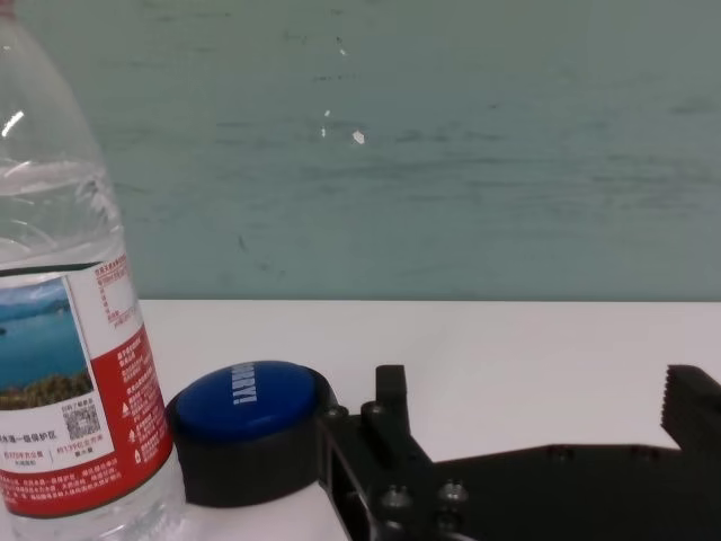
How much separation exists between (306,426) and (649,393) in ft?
0.589

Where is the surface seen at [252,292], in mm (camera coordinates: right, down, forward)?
(-95, 10, 552)

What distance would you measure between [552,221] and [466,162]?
0.232 ft

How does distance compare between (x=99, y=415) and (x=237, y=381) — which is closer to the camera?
(x=99, y=415)

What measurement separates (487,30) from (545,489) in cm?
38.5

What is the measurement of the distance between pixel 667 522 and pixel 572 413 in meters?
0.253

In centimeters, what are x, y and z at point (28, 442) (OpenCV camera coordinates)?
(-11.4, 5.4, 22.9)

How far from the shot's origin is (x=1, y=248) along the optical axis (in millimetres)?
210

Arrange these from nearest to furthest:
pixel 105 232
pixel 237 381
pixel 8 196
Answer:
1. pixel 8 196
2. pixel 105 232
3. pixel 237 381

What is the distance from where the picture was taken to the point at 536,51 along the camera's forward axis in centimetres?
43.3

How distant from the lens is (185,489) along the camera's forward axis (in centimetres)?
29.4

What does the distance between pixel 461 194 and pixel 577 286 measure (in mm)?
103

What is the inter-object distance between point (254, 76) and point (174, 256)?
16.4cm

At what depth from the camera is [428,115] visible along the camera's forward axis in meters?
0.465

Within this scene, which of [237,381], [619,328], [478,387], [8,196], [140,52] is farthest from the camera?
[140,52]

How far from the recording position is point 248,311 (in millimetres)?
525

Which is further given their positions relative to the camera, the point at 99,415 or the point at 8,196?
the point at 99,415

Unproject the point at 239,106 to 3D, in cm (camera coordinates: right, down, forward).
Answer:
(-9.6, -12.7, 50.1)

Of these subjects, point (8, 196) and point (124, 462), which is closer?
point (8, 196)

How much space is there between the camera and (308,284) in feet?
1.756

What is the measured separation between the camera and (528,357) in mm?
405

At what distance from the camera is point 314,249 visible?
0.523 meters

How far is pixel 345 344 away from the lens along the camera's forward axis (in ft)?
1.473
